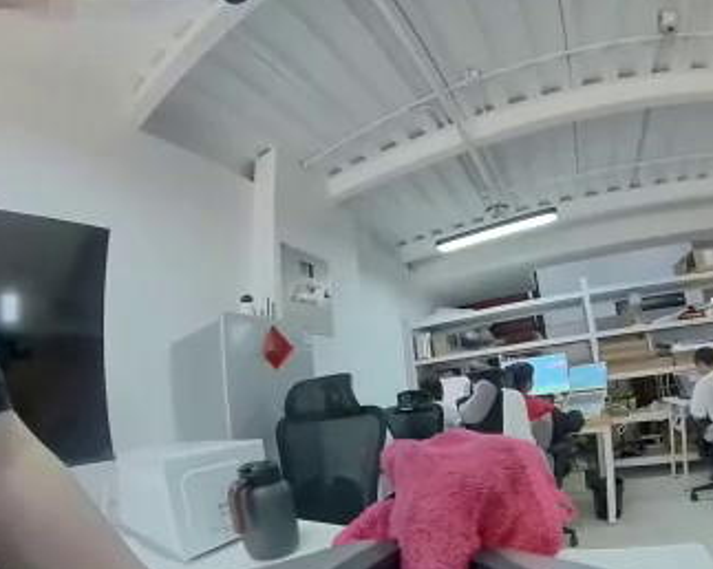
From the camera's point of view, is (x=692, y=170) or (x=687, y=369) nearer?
(x=687, y=369)

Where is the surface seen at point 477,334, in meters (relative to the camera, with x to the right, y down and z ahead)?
(1.496, 0.580, 3.948)

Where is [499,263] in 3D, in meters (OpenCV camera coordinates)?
(1.623, -0.299, 3.684)

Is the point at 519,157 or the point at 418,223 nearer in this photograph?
the point at 519,157

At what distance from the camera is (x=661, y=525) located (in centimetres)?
108.7

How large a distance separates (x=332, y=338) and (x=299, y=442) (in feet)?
3.96

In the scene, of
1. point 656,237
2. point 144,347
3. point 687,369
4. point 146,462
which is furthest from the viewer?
point 656,237

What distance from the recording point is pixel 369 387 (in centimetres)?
276.0

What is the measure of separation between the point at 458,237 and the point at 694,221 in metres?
2.61

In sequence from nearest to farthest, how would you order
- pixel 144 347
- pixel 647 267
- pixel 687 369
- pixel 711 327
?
pixel 144 347
pixel 687 369
pixel 711 327
pixel 647 267

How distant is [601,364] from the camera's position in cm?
204.1

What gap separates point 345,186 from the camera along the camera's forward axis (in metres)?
2.74

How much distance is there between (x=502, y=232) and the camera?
281.9cm

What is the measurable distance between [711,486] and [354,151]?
142.32 inches

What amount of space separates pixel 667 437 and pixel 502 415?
2.32m

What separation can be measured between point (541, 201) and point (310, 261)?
235.5 cm

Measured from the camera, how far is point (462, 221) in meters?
3.56

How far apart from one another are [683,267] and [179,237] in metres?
3.99

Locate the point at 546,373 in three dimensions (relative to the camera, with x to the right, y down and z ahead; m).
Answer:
(1.532, 0.676, 2.349)

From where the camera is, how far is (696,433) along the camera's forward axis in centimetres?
138.2

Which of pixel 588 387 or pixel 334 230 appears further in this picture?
pixel 334 230

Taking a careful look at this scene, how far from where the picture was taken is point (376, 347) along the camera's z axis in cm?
299.5

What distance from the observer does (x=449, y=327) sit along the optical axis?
142.74 inches
